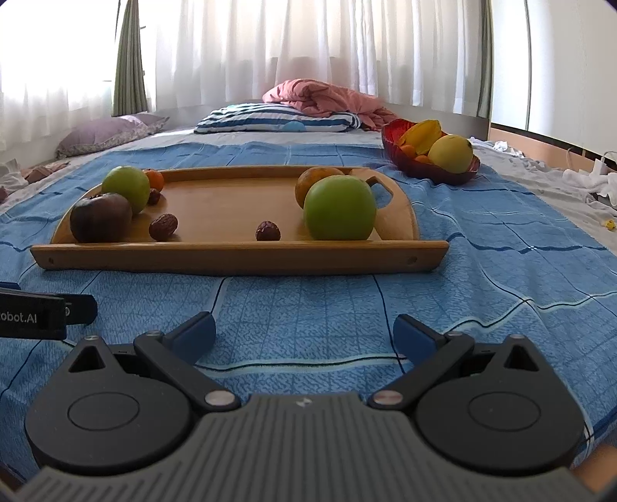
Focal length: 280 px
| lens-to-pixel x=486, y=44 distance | 1231 millimetres |
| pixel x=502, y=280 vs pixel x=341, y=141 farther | Pixel x=341, y=141 |
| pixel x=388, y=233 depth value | 249 millimetres |
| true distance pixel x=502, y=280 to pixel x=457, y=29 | 1951 millimetres |
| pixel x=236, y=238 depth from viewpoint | 249 millimetres |
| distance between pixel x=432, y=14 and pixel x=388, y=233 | 1885 millimetres |
